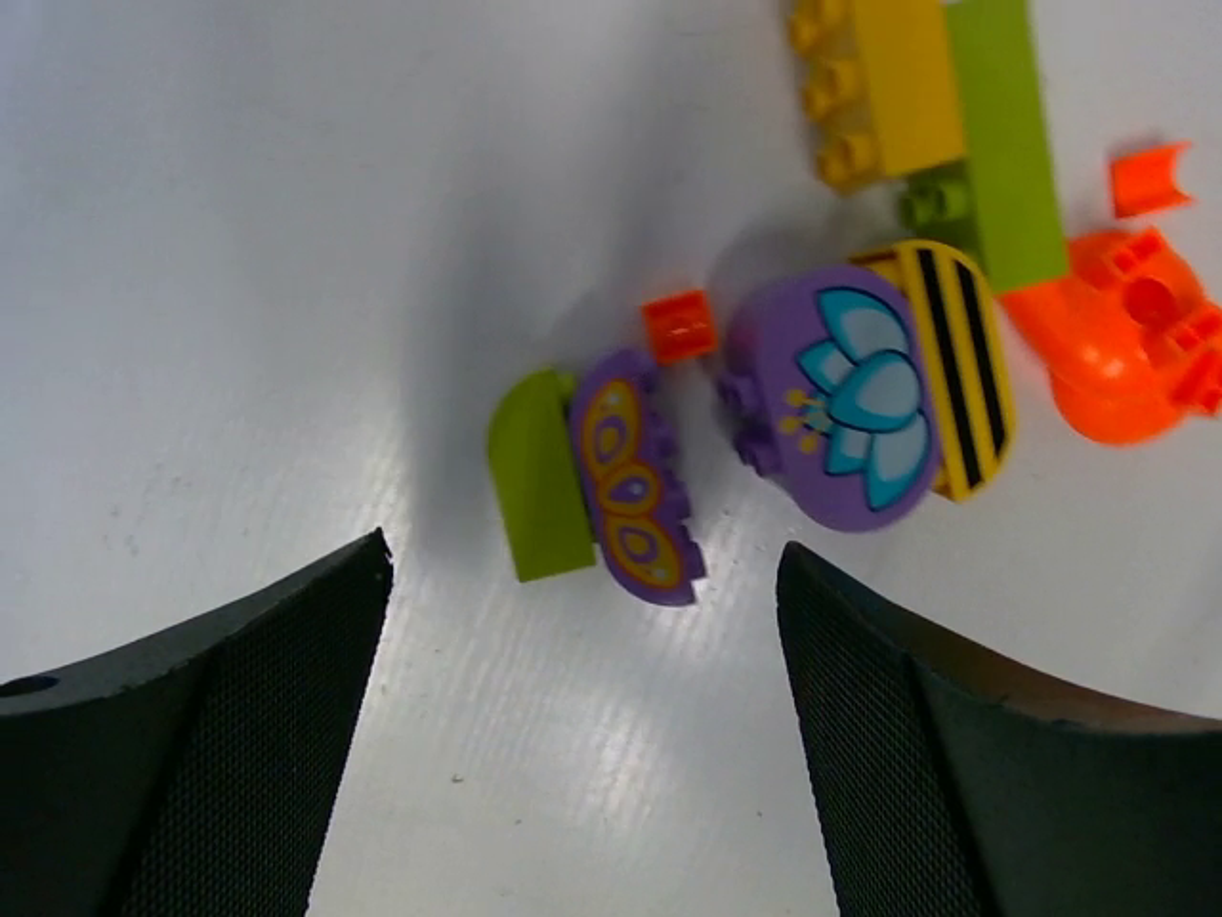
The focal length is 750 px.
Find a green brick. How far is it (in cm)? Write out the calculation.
Pixel: (539, 501)
Edge pixels: (527, 375), (549, 575)
Size in the image = sqrt((549 - 527)^2 + (575 - 375)^2) = 201 px
Actual size ≈ 4.7 cm
Depth = focal length * actual size / size in the image = 750 * 4.7 / 201 = 17.5 cm
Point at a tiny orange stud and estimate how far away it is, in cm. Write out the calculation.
Pixel: (678, 323)
Edge pixels: (646, 335), (713, 318)
Size in the image = sqrt((713 - 646)^2 + (335 - 318)^2) = 69 px
Actual size ≈ 1.7 cm
Depth = focal length * actual size / size in the image = 750 * 1.7 / 69 = 18.5 cm
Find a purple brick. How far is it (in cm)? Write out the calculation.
Pixel: (636, 480)
Edge pixels: (604, 358), (660, 604)
Size in the image = sqrt((660 - 604)^2 + (604 - 358)^2) = 252 px
Actual size ≈ 6.0 cm
Depth = focal length * actual size / size in the image = 750 * 6.0 / 252 = 17.9 cm
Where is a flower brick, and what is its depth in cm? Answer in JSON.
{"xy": [841, 392], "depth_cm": 17.2}
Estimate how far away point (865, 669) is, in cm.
9.7
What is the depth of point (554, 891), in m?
0.228
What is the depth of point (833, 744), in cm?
11.1
